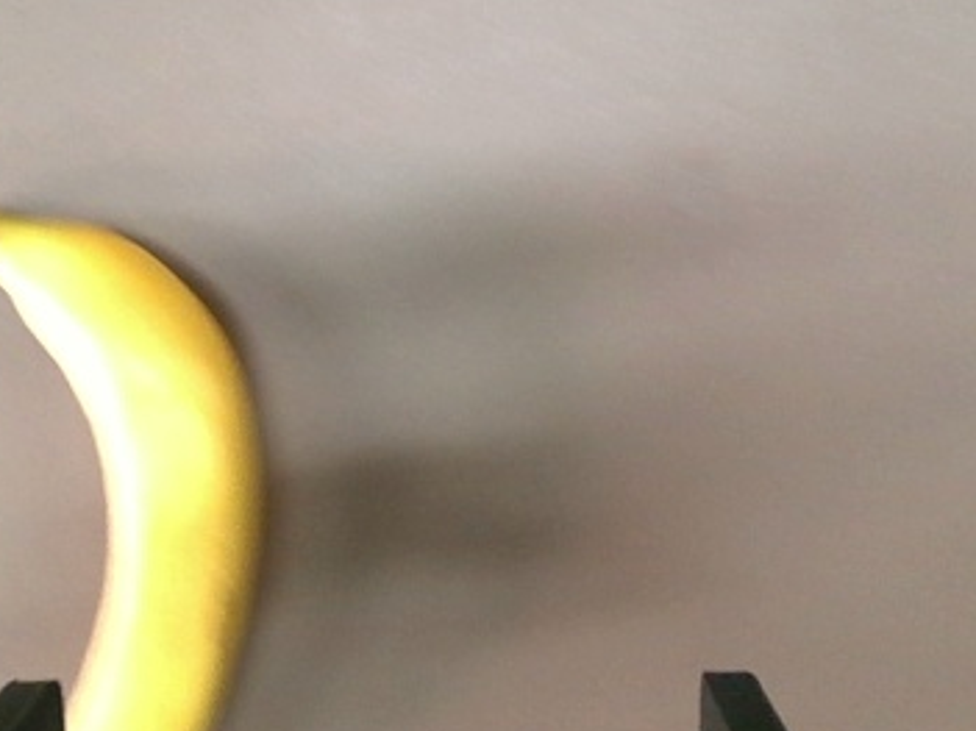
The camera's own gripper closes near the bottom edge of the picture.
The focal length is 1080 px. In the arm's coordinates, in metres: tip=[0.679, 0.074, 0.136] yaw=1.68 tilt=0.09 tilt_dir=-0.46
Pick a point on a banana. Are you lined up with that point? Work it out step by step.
Banana: at (157, 479)
Going straight down, the gripper lands at: (443, 433)
Error right in the picture ~ -0.072 m
Error up in the picture ~ -0.003 m
Picture right, in the arm's axes = (cos(yaw), sin(yaw)) = (cos(1.68), sin(1.68)) = (-0.109, 0.994)
Picture up, in the arm's axes = (-sin(yaw), cos(yaw)) = (-0.994, -0.109)
Move = error right * picture right + error up * picture up = -0.072 * (-0.109, 0.994) + (-0.003) * (-0.994, -0.109) = (0.011, -0.071) m
New position = tip + move = (0.679, 0.074) + (0.011, -0.071) = (0.690, 0.003) m
Length of the move = sqrt(0.011**2 + (-0.071)**2) = 0.072 m
Lined up (within 0.02 m)? 0.072 >= 0.02, so no
